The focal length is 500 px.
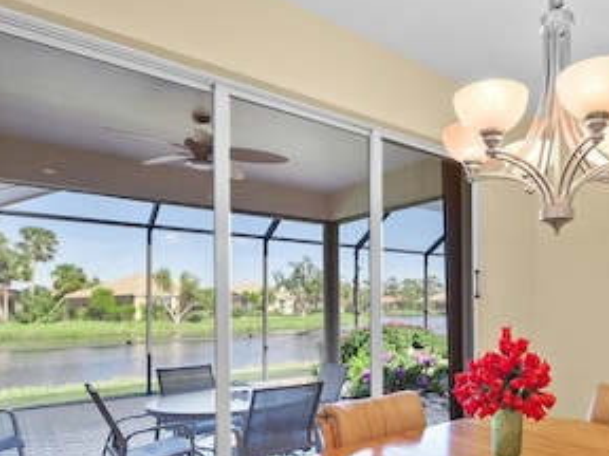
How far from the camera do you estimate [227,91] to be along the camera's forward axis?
2.79 m

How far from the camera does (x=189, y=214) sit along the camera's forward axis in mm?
2721

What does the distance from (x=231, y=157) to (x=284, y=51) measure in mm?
618

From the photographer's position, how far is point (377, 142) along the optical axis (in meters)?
3.26

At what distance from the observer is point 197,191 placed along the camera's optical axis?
2.73 m

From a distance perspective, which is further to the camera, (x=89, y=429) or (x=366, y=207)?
(x=366, y=207)

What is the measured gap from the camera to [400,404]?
2262 millimetres

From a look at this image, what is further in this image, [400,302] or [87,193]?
[400,302]

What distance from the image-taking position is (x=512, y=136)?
155 inches

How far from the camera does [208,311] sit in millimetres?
2647

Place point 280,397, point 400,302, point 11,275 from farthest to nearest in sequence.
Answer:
point 400,302
point 280,397
point 11,275

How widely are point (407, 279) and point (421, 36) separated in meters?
1.51

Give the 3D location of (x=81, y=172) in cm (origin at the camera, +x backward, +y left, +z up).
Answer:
(-260, 91, 21)

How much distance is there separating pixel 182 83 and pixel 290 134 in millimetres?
597

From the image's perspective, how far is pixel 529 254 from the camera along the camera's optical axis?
12.3 ft

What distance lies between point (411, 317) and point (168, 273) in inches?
64.0

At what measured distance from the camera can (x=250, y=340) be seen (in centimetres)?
276

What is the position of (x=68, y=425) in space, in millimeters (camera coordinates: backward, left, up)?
(-2540, 1026, -931)

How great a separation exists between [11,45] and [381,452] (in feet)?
7.03

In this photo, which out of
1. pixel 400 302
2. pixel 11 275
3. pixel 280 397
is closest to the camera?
pixel 11 275

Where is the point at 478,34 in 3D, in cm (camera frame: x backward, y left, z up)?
(-295, -105, 112)

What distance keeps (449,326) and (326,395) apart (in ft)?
3.50
